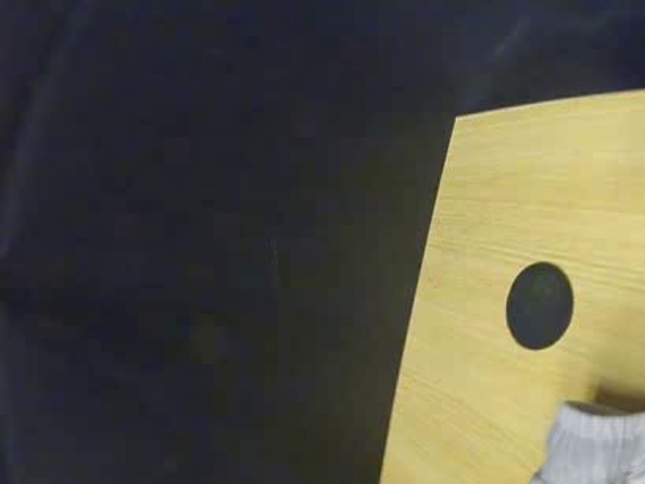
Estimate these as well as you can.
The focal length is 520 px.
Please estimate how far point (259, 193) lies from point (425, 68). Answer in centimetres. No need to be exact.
17 centimeters
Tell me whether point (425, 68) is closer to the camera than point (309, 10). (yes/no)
no
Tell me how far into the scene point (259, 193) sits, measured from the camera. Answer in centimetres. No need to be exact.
30 centimeters
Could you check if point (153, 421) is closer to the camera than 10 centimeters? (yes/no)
no
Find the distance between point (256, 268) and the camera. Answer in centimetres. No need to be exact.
31 centimeters
